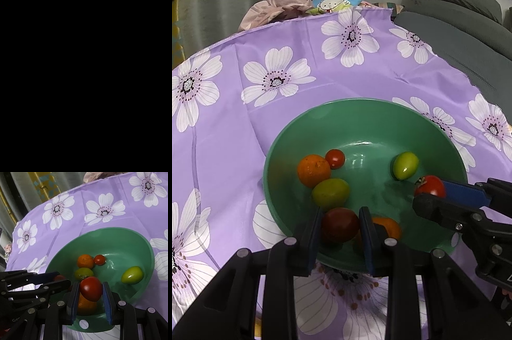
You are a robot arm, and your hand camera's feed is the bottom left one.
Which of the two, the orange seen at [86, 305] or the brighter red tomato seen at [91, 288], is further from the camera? The orange
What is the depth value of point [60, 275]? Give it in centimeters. 17.4 centimeters
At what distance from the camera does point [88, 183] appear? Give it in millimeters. 459 millimeters
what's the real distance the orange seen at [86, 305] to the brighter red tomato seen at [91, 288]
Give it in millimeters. 62 millimeters
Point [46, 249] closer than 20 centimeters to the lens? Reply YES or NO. NO
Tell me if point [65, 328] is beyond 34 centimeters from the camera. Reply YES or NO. NO
